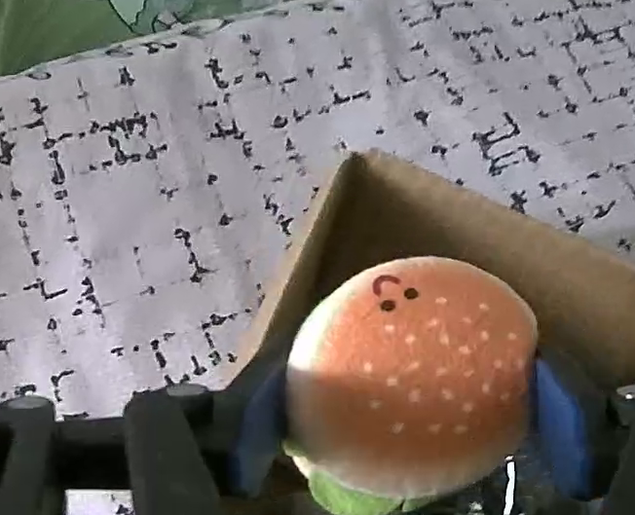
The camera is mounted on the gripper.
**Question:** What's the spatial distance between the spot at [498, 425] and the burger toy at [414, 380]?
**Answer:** 18 millimetres

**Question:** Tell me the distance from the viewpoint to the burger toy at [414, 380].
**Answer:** 119 millimetres

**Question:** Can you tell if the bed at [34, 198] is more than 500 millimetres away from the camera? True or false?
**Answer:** false

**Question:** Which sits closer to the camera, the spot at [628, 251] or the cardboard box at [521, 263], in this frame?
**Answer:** the cardboard box at [521, 263]

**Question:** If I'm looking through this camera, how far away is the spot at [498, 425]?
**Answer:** 121 millimetres

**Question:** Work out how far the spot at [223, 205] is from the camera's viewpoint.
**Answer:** 303 millimetres

